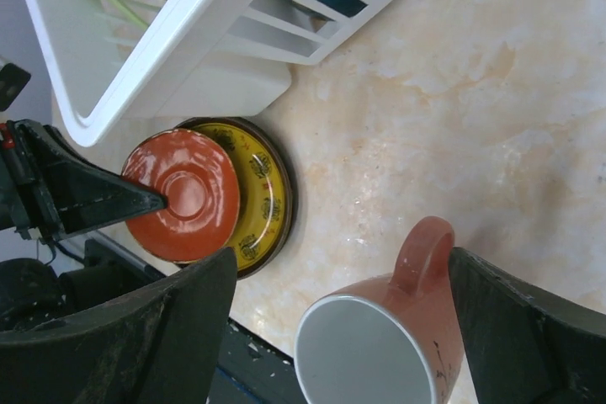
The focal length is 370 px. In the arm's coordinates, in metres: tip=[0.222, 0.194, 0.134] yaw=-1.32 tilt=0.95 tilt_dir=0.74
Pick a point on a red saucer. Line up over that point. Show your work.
Red saucer: at (179, 163)
Spot straight below the gripper: (442, 225)
Offset right in the image ≈ -0.226 m
Offset up in the image ≈ 0.045 m
Image right, in the arm's axes = (cos(yaw), sin(yaw)) = (cos(-1.32), sin(-1.32)) = (0.248, -0.969)
Image up, in the arm's axes = (-sin(yaw), cos(yaw)) = (0.969, 0.248)
Move = offset right × image right + offset up × image up = -0.226 × (0.248, -0.969) + 0.045 × (0.969, 0.248) = (-0.012, 0.230) m
New position = tip + move = (0.222, 0.194) + (-0.012, 0.230) = (0.210, 0.424) m
Length of the move = √((-0.012)² + 0.230²) = 0.230 m
Lined up to begin with (within 0.02 m)? 0.230 ≥ 0.02, so no
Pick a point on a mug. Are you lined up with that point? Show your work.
Mug: at (377, 338)
Spot straight below the gripper: (442, 225)
Offset right in the image ≈ -0.021 m
Offset up in the image ≈ -0.065 m
Image right, in the arm's axes = (cos(yaw), sin(yaw)) = (cos(-1.32), sin(-1.32)) = (0.248, -0.969)
Image up, in the arm's axes = (-sin(yaw), cos(yaw)) = (0.969, 0.248)
Move = offset right × image right + offset up × image up = -0.021 × (0.248, -0.969) + (-0.065) × (0.969, 0.248) = (-0.068, 0.004) m
New position = tip + move = (0.222, 0.194) + (-0.068, 0.004) = (0.154, 0.198) m
Length of the move = √((-0.068)² + 0.004²) = 0.068 m
Lined up (within 0.02 m)? 0.068 ≥ 0.02, so no
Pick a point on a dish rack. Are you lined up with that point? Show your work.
Dish rack: at (150, 58)
Spot straight below the gripper: (442, 225)
Offset right in the image ≈ -0.087 m
Offset up in the image ≈ 0.086 m
Image right, in the arm's axes = (cos(yaw), sin(yaw)) = (cos(-1.32), sin(-1.32)) = (0.248, -0.969)
Image up, in the arm's axes = (-sin(yaw), cos(yaw)) = (0.969, 0.248)
Move = offset right × image right + offset up × image up = -0.087 × (0.248, -0.969) + 0.086 × (0.969, 0.248) = (0.062, 0.106) m
New position = tip + move = (0.222, 0.194) + (0.062, 0.106) = (0.284, 0.300) m
Length of the move = √(0.062² + 0.106²) = 0.123 m
Lined up (within 0.02 m)? 0.123 ≥ 0.02, so no
